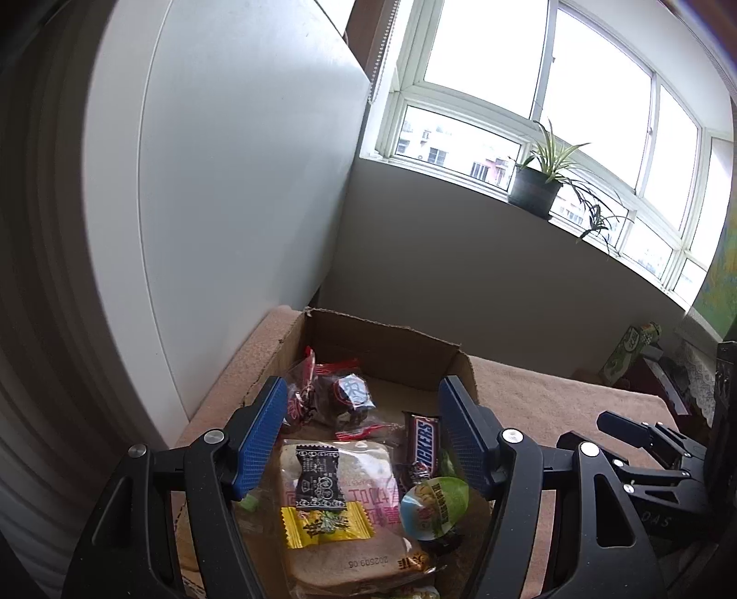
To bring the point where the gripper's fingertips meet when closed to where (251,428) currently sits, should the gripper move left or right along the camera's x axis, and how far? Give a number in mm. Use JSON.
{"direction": "left", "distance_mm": 35}

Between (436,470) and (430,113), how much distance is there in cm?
147.4

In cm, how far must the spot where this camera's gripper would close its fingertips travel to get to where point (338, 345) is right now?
15.7

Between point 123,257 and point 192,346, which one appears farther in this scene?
point 192,346

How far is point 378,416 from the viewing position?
0.814ft

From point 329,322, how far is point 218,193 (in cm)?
15.8

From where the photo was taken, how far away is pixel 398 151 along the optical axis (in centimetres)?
127.6

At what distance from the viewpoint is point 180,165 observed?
5.06 inches

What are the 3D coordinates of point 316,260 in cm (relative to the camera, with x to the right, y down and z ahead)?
(-9.8, -9.7, 58.2)

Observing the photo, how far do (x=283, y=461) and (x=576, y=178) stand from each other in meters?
1.737

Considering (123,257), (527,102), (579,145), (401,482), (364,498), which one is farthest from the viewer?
(527,102)

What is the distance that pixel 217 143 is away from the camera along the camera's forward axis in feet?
0.513

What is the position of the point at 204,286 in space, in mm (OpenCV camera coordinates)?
(-128, -16, 203)

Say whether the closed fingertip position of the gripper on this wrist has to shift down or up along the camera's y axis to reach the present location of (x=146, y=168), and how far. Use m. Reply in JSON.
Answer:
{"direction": "up", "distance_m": 0.106}

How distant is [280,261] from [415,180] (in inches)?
17.11

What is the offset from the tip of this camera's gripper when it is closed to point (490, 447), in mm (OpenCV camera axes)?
(37, 6, -61)

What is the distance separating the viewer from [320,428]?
8.38 inches

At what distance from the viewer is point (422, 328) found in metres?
0.832

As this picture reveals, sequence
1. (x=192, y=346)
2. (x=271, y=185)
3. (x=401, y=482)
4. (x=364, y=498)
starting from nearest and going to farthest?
1. (x=364, y=498)
2. (x=401, y=482)
3. (x=192, y=346)
4. (x=271, y=185)

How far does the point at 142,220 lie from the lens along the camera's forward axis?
11.3 centimetres

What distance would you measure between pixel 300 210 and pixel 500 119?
129.7 centimetres

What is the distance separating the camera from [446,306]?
2.584ft

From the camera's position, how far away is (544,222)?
626mm

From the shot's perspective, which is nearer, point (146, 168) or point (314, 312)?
point (146, 168)

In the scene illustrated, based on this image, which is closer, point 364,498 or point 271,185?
point 364,498

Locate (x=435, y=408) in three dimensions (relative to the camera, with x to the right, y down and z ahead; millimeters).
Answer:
(74, 105, 272)

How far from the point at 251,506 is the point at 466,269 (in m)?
0.720
